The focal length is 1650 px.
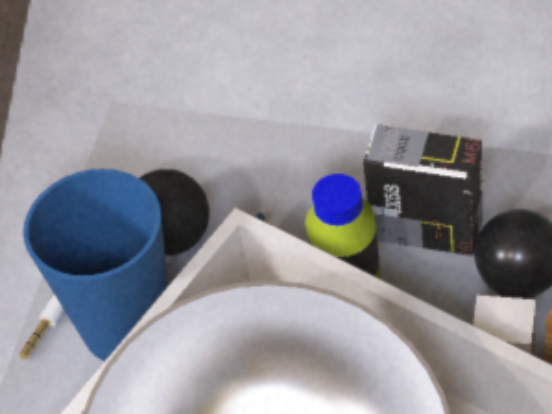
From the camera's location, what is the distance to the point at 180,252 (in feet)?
3.51

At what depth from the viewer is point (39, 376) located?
3.429ft

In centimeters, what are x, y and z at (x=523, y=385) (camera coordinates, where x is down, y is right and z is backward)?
(10.2, 14.1, -93.7)

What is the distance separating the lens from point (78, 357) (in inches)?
41.35

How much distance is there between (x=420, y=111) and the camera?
1143 mm

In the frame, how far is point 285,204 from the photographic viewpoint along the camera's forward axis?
1106 mm

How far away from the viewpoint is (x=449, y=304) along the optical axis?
104.3 centimetres

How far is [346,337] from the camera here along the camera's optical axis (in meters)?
0.90

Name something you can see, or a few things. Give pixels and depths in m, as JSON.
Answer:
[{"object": "box", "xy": [425, 189], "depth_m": 1.020}, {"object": "ball", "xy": [519, 254], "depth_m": 0.998}, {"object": "cup", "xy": [98, 241], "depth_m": 1.038}]

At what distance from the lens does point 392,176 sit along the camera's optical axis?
1.02 metres
